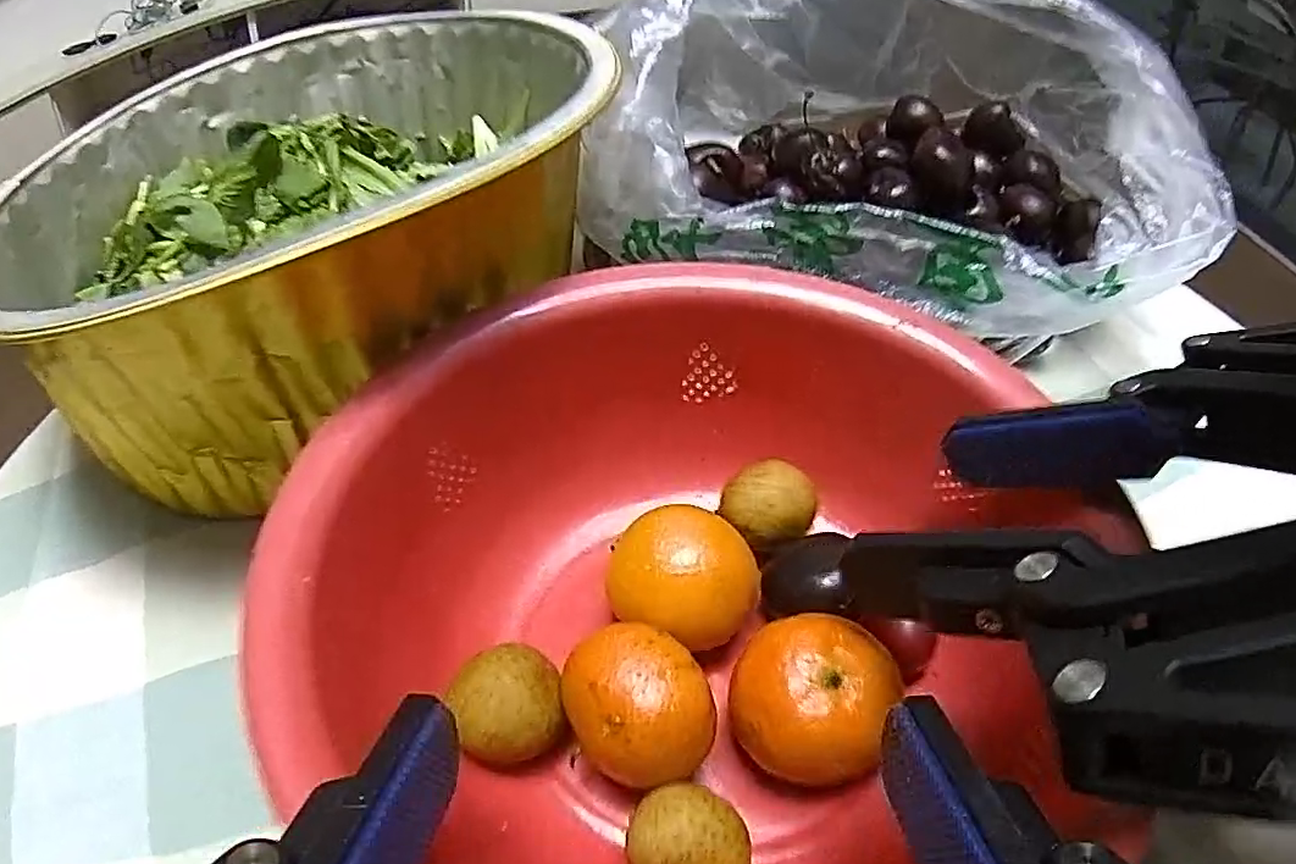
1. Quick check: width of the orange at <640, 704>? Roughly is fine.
0.03 m
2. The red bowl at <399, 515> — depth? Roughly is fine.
0.17 m
